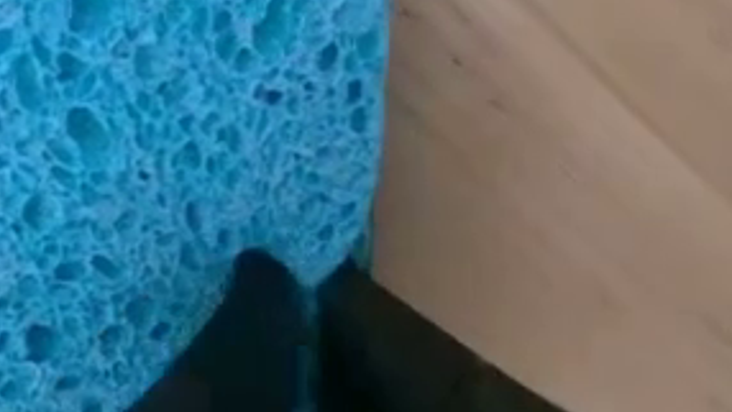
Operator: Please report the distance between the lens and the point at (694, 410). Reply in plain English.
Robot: The range from the camera to the point at (694, 410) is 4.7 inches.
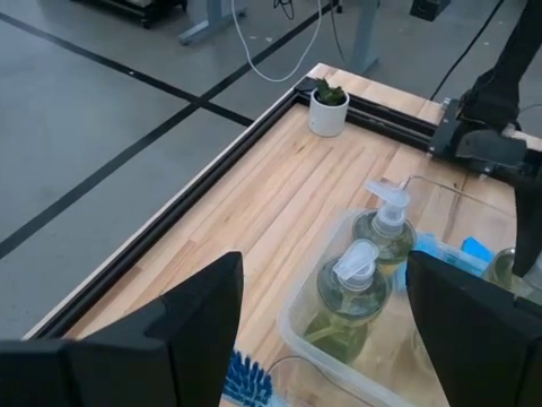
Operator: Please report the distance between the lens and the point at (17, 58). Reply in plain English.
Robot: The range from the camera to the point at (17, 58) is 99.7 inches.
